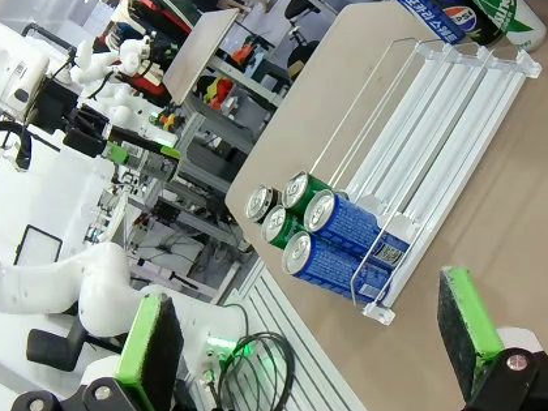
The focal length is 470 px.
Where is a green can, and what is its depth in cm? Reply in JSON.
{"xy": [282, 226], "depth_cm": 58.1}
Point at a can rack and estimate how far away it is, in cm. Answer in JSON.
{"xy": [407, 178], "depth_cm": 65.7}
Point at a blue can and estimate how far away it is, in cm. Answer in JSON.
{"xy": [313, 261], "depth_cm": 51.3}
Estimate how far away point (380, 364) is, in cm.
53.9
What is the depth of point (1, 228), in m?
2.60
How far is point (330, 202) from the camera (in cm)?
52.5
